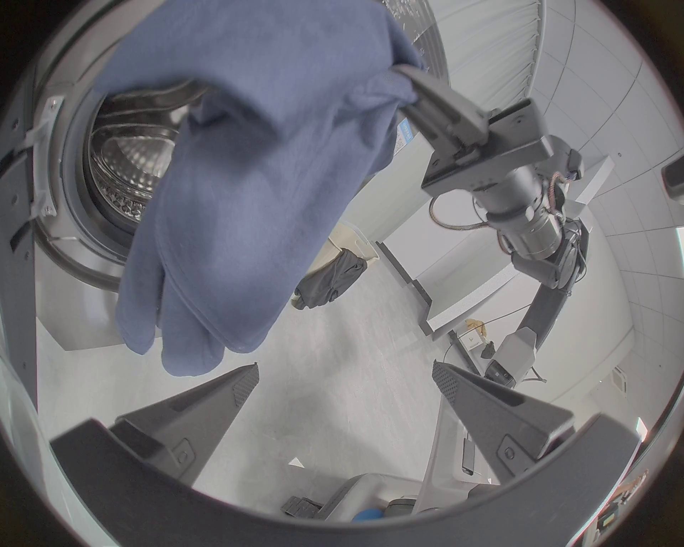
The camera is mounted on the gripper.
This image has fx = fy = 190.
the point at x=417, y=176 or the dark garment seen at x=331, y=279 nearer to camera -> dark garment seen at x=331, y=279
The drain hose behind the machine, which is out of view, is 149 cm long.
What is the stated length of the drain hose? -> 149 cm.
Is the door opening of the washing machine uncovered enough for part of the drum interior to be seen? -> Yes, part of the drum interior is visible.
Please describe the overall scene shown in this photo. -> A robotic arm on the right grips a piece of blue fabric in front of an open front-loading washing machine. Two dark gripper fingers extend from the lower edge of the wide-angle view. A pale floor, light-coloured walls and a container with dark fabric are visible in the background.
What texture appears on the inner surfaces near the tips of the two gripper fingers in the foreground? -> A fine, bumpy grip texture.
